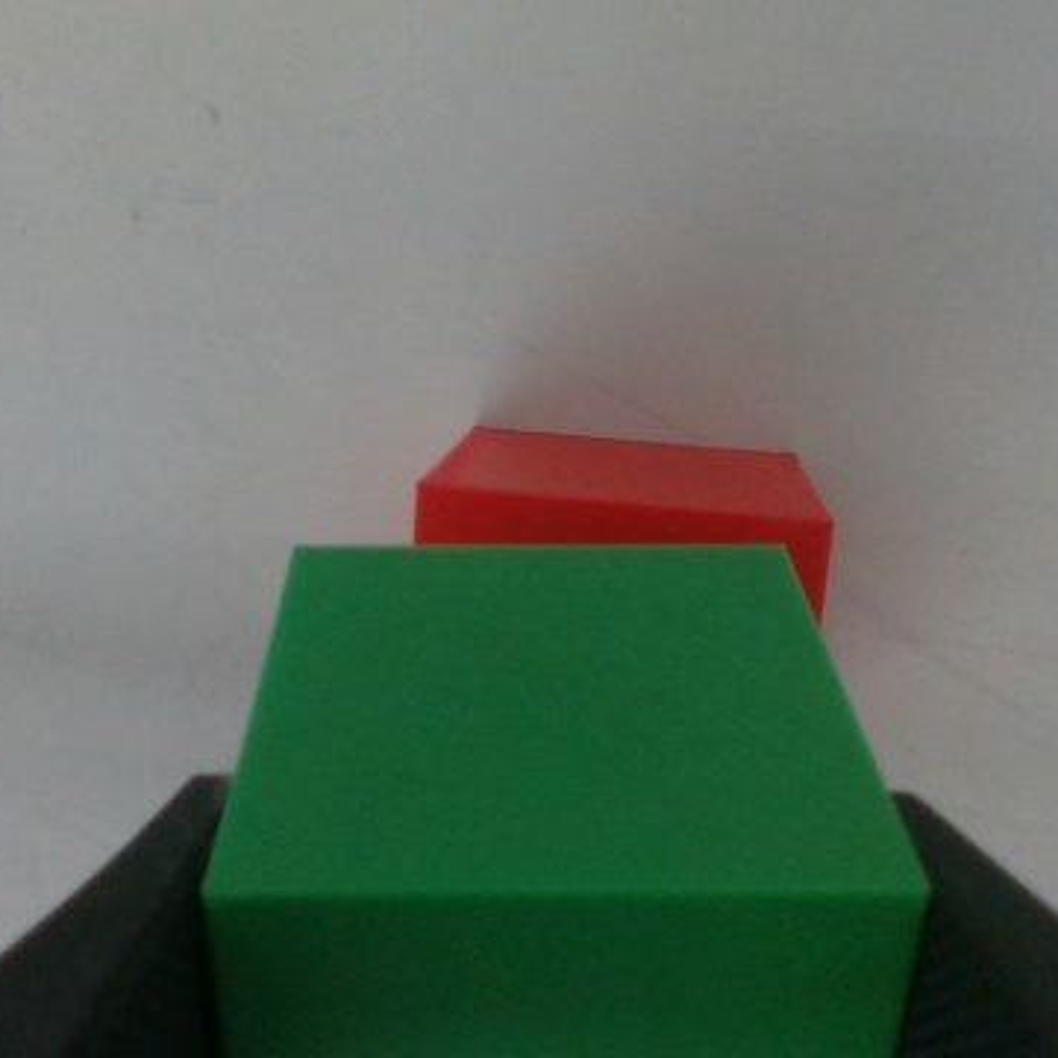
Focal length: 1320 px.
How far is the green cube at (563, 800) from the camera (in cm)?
10.1
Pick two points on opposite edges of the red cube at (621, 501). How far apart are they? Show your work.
True span ≈ 5.4 cm
Edges: (435, 466), (833, 542)
Span in pixels = √((833 - 435)² + (542 - 466)²) = 405 px
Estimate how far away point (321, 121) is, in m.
0.195
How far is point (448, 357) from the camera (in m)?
0.199
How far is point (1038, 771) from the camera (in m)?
0.202
